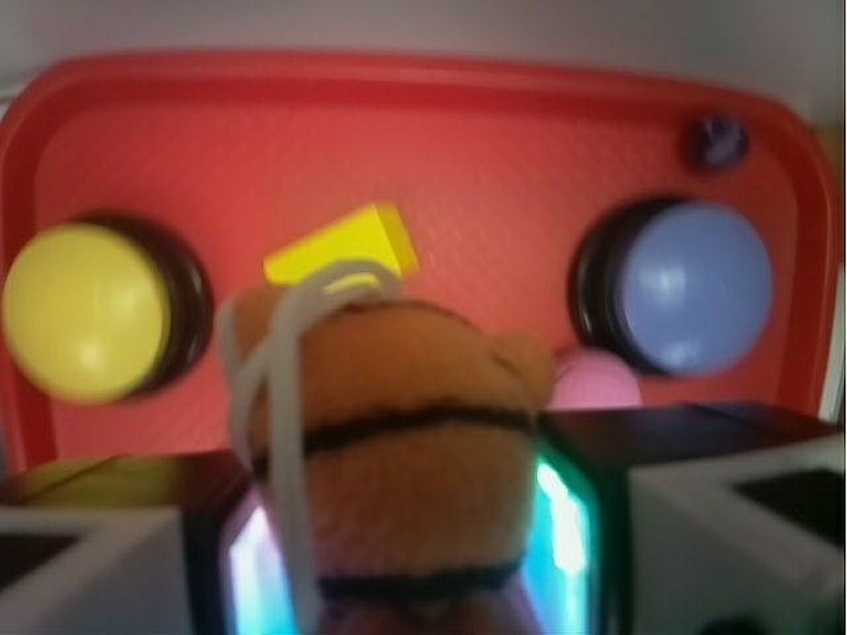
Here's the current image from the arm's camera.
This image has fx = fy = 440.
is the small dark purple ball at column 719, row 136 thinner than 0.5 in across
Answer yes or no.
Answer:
no
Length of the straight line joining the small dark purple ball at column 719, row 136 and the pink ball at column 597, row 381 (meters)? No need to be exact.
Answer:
about 0.12 m
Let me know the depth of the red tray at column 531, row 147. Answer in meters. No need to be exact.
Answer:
about 0.19 m
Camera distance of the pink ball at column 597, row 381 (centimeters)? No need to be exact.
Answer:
about 18 cm
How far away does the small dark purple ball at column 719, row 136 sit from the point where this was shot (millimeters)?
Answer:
about 173 mm
